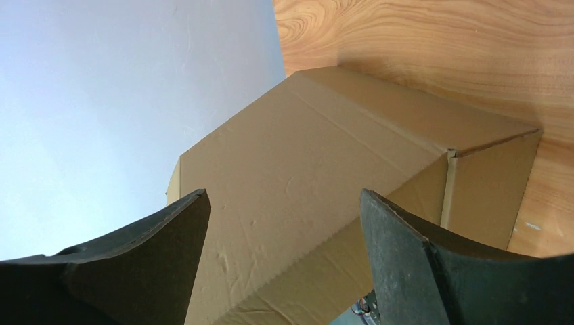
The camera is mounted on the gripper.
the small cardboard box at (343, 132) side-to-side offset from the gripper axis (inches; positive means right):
2.0
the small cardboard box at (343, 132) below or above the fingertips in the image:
above
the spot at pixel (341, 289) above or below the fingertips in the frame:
below
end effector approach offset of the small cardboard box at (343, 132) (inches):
2.9
